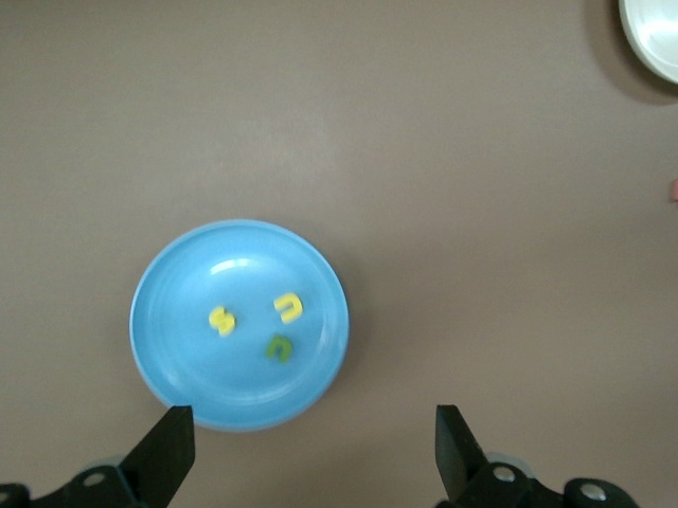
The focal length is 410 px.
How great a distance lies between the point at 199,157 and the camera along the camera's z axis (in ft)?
1.25

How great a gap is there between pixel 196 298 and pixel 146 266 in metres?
0.06

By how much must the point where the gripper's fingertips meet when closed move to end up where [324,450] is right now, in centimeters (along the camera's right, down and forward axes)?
(-0.8, 13.9, 26.4)

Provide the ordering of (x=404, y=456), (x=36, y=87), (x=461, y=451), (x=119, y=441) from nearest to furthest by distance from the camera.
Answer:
(x=461, y=451), (x=36, y=87), (x=119, y=441), (x=404, y=456)

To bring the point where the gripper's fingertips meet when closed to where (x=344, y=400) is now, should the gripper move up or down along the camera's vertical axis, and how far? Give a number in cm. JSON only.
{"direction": "down", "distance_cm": 8.5}

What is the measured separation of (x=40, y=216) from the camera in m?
0.36

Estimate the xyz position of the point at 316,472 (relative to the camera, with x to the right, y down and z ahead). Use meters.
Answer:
(-0.027, 0.225, 0.429)

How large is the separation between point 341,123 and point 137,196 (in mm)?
203

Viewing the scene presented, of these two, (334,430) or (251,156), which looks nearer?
(251,156)

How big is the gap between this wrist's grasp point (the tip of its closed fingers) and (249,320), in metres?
0.24

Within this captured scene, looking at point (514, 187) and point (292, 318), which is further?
point (514, 187)

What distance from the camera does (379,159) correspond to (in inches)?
16.02

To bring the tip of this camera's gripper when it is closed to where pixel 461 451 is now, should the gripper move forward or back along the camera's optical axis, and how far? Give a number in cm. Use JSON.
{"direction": "back", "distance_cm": 4.8}

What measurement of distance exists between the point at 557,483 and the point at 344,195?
41.5 centimetres

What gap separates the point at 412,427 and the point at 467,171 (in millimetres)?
277

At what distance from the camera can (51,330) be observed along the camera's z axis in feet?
1.24

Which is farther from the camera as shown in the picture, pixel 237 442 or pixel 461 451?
pixel 237 442

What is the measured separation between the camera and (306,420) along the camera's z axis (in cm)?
42.2

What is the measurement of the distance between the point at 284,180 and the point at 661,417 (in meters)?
0.52

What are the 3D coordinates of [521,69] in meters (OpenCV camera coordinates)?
(0.185, -0.195, 0.419)

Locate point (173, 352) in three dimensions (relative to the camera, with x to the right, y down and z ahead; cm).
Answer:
(-15.9, 8.9, 38.5)

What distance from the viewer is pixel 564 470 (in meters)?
0.47

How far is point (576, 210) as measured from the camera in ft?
1.46

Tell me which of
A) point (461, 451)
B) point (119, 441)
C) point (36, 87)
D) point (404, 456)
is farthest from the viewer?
point (404, 456)

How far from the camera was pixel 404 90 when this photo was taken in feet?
1.32

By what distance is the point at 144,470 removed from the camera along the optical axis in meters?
0.11

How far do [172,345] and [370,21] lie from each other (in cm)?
36.2
